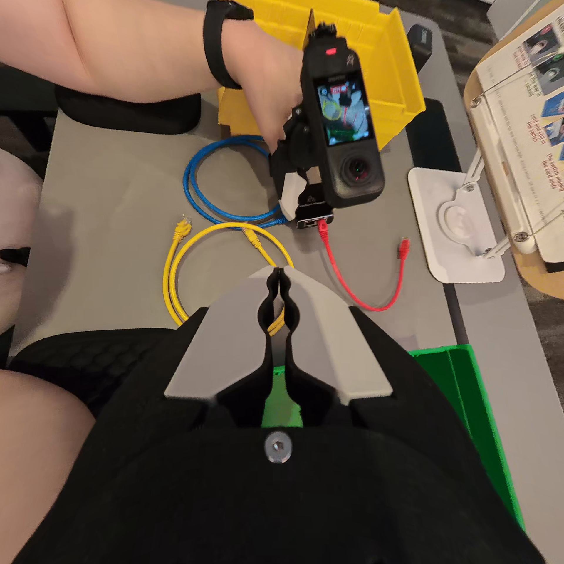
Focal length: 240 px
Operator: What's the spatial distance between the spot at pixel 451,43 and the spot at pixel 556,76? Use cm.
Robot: around 275.7 cm
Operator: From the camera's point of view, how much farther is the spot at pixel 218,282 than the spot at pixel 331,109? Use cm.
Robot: around 14.2 cm
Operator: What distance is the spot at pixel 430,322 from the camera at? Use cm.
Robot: around 37.4 cm
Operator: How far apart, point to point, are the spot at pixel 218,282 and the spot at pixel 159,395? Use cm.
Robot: around 25.9 cm
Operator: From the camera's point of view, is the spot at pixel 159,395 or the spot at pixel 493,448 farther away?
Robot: the spot at pixel 493,448
